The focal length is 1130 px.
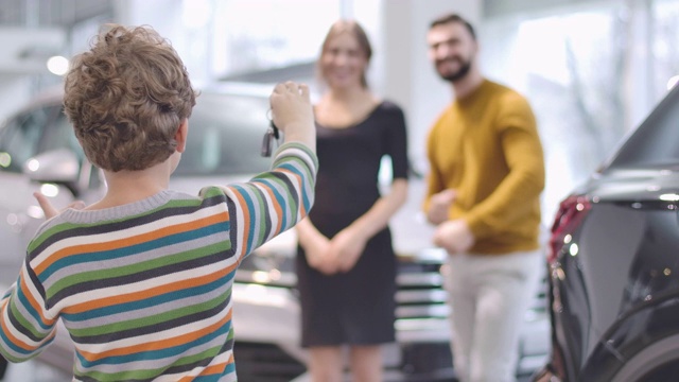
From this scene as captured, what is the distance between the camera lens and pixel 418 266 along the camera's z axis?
448 centimetres

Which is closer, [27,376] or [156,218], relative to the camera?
[156,218]

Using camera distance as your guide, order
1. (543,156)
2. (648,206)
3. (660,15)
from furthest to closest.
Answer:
(660,15)
(543,156)
(648,206)

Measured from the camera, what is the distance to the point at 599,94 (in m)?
8.90

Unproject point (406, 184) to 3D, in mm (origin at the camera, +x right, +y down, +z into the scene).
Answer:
(224, -23, 3766)

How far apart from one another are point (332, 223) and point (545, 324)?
1.29m

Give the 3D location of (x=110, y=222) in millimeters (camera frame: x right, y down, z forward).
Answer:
(-348, 48, 1727)

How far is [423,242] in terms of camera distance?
4.55m

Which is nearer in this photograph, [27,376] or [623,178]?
[623,178]

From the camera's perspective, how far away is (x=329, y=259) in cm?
362

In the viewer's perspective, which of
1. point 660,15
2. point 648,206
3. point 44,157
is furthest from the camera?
point 660,15

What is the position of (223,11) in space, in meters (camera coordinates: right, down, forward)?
(-1.55, -2.40, 15.11)

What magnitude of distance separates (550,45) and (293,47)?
4.28 meters

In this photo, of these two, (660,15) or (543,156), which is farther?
(660,15)

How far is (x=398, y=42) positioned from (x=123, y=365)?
26.6ft

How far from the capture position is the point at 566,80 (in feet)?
30.4

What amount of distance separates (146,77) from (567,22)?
7.83 metres

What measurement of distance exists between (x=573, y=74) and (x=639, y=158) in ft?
21.9

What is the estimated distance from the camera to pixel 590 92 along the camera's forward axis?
354 inches

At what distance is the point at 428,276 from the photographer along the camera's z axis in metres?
4.49

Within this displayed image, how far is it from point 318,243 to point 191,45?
12.0 metres

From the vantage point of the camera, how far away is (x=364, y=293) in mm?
3719

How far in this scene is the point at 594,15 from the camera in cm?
885
